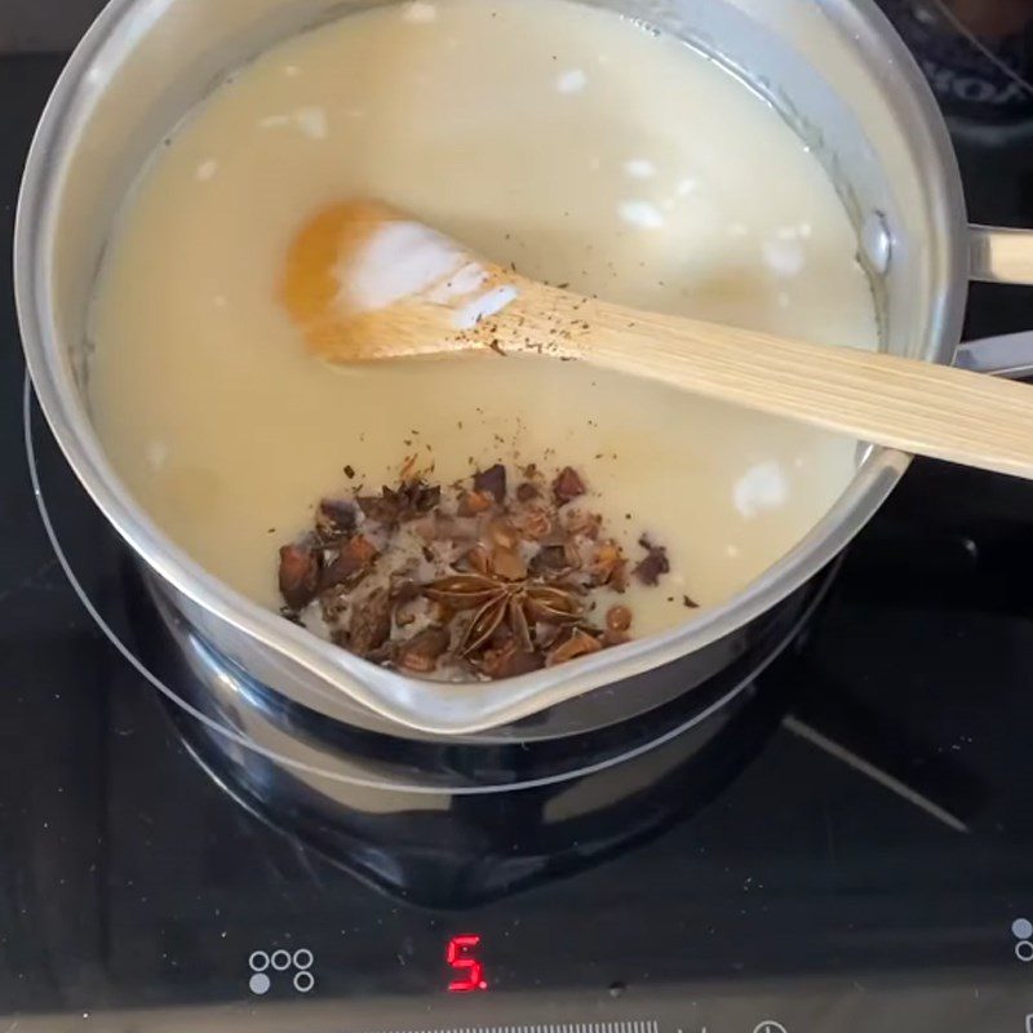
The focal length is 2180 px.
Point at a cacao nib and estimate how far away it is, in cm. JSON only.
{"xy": [298, 575], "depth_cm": 37.3}
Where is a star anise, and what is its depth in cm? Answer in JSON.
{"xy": [504, 607], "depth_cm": 36.8}
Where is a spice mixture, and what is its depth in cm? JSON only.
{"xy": [465, 573], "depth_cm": 37.7}
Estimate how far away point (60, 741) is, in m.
0.36
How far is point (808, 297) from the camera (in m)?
0.42
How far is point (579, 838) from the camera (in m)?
0.36
